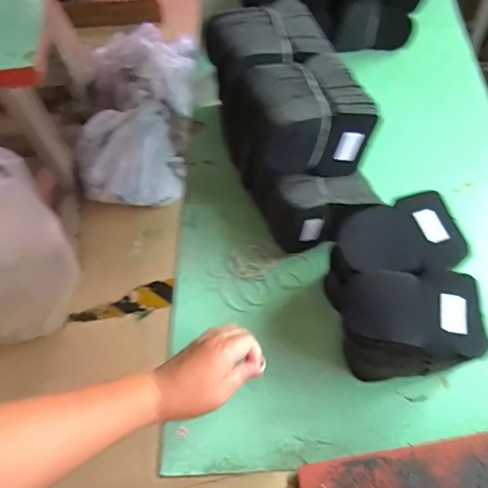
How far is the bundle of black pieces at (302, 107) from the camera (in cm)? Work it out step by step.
Endpoints: (228, 114), (377, 114)
Actual size ≈ 19.1 cm
Size in the image = 377 − 228 = 149 px
Focal length ≈ 450 px
Distance from the camera = focal length × actual size / size in the image = 450 × 19.1 / 149 = 57.7 cm
